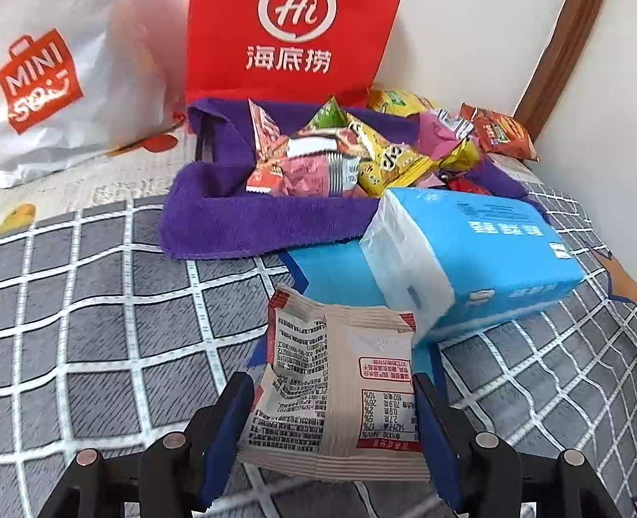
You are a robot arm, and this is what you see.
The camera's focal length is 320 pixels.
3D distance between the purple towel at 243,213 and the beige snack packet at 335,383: 11.6 cm.
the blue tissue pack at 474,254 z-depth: 15.5 cm.
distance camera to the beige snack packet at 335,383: 9.9 cm.
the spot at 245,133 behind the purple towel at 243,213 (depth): 10.0 cm.
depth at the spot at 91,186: 23.0 cm.
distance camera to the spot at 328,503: 10.5 cm.
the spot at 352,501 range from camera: 10.7 cm.
